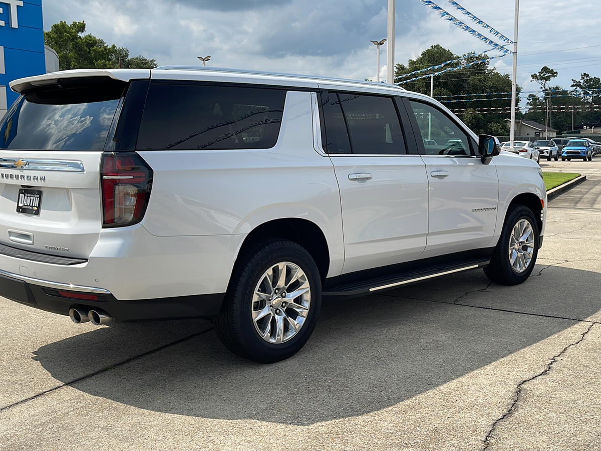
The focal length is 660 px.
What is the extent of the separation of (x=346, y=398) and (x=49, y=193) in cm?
218

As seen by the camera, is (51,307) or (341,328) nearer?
(51,307)

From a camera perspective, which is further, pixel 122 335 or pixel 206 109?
pixel 122 335

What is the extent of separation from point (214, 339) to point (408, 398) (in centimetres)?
176

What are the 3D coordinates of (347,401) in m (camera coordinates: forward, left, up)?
(3.80, -0.27, -1.02)

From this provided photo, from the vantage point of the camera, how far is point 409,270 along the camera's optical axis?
218 inches

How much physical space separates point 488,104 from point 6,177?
253 feet

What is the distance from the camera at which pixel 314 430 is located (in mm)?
3433

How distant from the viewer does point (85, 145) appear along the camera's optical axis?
12.7 feet

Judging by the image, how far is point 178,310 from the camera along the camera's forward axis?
3.96 meters

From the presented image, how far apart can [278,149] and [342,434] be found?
76.7 inches

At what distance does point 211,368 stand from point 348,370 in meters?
0.91

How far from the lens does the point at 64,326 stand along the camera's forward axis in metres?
5.36

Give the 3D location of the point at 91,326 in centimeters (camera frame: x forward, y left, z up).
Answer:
(539, 171, -82)

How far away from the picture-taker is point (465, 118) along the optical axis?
7266 cm

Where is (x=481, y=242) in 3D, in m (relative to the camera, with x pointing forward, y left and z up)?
(6.21, -1.72, -0.16)

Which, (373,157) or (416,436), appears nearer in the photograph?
(416,436)

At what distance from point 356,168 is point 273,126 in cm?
76

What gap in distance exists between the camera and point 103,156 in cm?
374

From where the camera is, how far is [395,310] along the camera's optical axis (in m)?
5.82

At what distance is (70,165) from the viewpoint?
3864 mm

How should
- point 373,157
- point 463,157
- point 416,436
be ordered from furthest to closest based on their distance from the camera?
point 463,157
point 373,157
point 416,436

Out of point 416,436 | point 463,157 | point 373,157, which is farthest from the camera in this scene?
point 463,157
